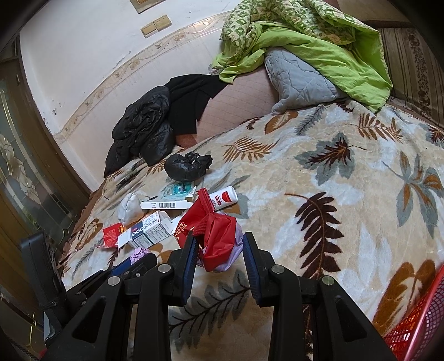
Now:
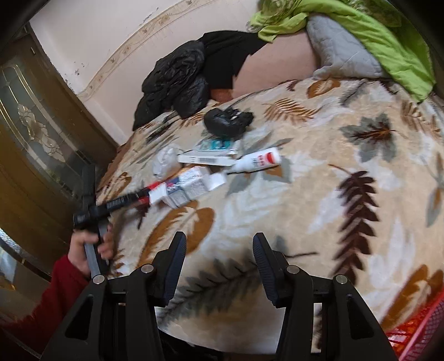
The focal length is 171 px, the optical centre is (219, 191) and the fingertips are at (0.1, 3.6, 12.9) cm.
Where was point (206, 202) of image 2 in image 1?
[168, 245]
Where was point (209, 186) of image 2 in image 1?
[170, 230]
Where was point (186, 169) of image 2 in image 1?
[149, 215]
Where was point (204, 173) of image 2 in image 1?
[164, 218]
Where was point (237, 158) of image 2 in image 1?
[194, 200]
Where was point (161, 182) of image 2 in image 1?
[128, 227]
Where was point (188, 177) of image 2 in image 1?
[149, 222]
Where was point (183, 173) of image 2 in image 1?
[146, 218]
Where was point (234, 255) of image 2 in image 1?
[197, 293]
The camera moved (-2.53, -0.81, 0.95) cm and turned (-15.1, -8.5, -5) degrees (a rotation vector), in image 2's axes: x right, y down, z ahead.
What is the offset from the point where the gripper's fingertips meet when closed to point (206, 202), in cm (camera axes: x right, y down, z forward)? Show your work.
Match in image 1: (168, 245)
Lens distortion: too large to triangulate
Depth ≈ 28.6 cm
Right of the camera = (x - centre x) × depth / focal length = (206 - 219) × 28.6 / 171 = -2.2 cm
Down from the camera = (y - centre y) × depth / focal length = (202 - 191) × 28.6 / 171 = 1.8 cm
Offset = (right, down, depth) - fingertips = (-2.2, 1.8, 28.6) - (0.1, 3.6, 12.9) = (-2.3, -1.8, 15.7) cm
Between the fingers? no
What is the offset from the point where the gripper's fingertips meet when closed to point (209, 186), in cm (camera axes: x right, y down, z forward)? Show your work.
Match in image 1: (170, 230)
Lens distortion: too large to triangulate
Depth ≈ 30.3 cm
Right of the camera = (x - centre x) × depth / focal length = (209 - 219) × 30.3 / 171 = -1.8 cm
Down from the camera = (y - centre y) × depth / focal length = (186 - 191) × 30.3 / 171 = -0.9 cm
Offset = (right, down, depth) - fingertips = (-1.8, -0.9, 30.3) - (0.1, 3.6, 12.9) = (-1.9, -4.5, 17.4) cm
Between the fingers? no
